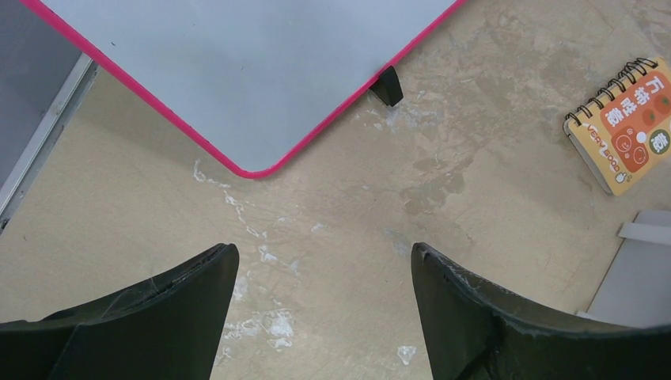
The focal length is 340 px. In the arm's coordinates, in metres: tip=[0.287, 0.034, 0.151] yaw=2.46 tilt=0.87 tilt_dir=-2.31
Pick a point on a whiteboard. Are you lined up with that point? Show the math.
Whiteboard: pixel (250, 69)
Going straight down, the gripper lands at: (319, 228)
Gap right in the picture ≈ -0.044 m
Gap up in the picture ≈ 0.103 m
Picture right, in the arm's axes = (cos(yaw), sin(yaw)) = (cos(2.46), sin(2.46)) = (-0.777, 0.630)
Picture up, in the arm's axes = (-sin(yaw), cos(yaw)) = (-0.630, -0.777)
Move = gap right × picture right + gap up × picture up = -0.044 × (-0.777, 0.630) + 0.103 × (-0.630, -0.777) = (-0.031, -0.108) m
New position = tip + move = (0.287, 0.034) + (-0.031, -0.108) = (0.256, -0.074) m
Length of the move = √((-0.031)² + (-0.108)²) = 0.112 m
Lined up (within 0.02 m)? 0.112 ≥ 0.02, so no
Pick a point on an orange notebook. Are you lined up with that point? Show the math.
Orange notebook: pixel (618, 127)
Going straight down, the gripper lands at: (319, 228)
Gap right in the picture ≈ 0.257 m
Gap up in the picture ≈ 0.088 m
Picture right, in the arm's axes = (cos(yaw), sin(yaw)) = (cos(2.46), sin(2.46)) = (-0.777, 0.630)
Picture up, in the arm's axes = (-sin(yaw), cos(yaw)) = (-0.630, -0.777)
Move = gap right × picture right + gap up × picture up = 0.257 × (-0.777, 0.630) + 0.088 × (-0.630, -0.777) = (-0.255, 0.094) m
New position = tip + move = (0.287, 0.034) + (-0.255, 0.094) = (0.032, 0.128) m
Length of the move = √((-0.255)² + 0.094²) = 0.272 m
Lined up (within 0.02 m)? 0.272 ≥ 0.02, so no
